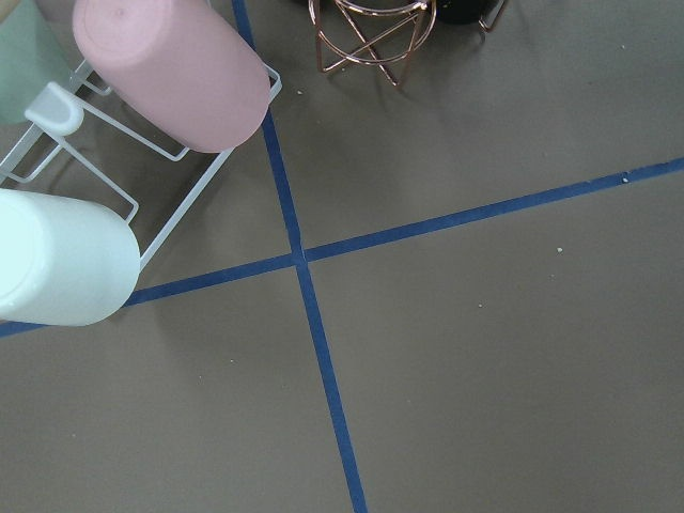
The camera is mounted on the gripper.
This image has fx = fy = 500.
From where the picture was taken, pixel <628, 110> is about 395mm away.
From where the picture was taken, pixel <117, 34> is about 237mm away.
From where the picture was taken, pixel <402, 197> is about 385mm away.
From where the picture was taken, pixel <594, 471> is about 370mm away.
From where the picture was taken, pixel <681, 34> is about 402mm away.
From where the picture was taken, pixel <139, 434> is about 365mm away.
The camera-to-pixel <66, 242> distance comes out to 245mm.
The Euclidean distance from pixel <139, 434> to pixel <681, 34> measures 529mm.
